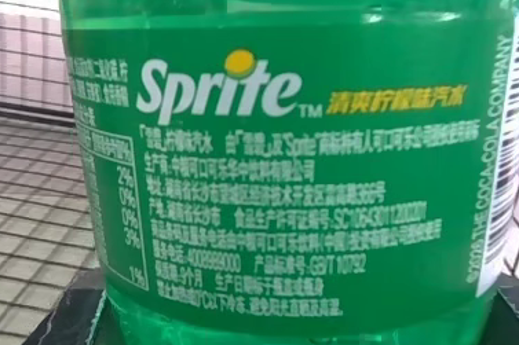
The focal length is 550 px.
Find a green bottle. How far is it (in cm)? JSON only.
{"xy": [241, 158], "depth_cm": 5.7}
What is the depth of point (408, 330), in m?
0.066
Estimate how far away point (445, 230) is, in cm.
6.2
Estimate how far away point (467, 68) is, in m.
0.056
